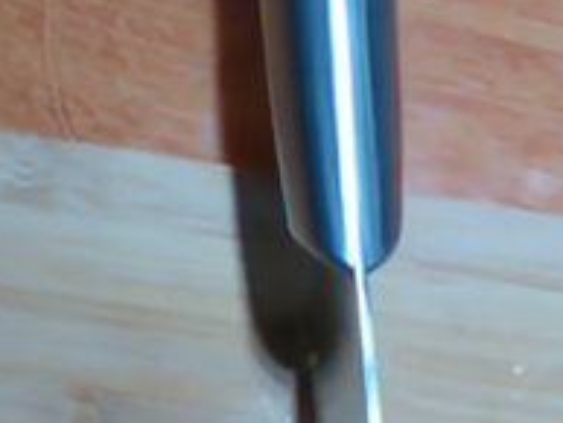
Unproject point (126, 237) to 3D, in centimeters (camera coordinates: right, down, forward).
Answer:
(-3.4, 0.6, 29.0)

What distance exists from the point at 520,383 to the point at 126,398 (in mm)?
84

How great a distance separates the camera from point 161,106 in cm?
31.5

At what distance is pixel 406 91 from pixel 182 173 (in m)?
0.060

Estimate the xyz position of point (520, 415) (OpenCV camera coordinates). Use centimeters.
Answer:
(5.1, 4.4, 28.4)

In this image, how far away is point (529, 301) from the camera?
291mm

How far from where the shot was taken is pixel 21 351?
0.282m

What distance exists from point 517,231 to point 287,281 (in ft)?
0.168

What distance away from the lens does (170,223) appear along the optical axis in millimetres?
291

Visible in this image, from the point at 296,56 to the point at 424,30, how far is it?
0.104 metres

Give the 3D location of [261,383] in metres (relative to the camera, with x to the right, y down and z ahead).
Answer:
(-0.004, 0.037, 0.283)

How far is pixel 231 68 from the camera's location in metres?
0.318

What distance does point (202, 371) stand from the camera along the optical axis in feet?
0.930

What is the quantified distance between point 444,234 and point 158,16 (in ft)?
0.288

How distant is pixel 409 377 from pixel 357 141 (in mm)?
81

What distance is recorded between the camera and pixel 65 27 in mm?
319

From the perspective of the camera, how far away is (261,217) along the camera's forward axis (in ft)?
0.961

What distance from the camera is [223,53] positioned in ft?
1.047
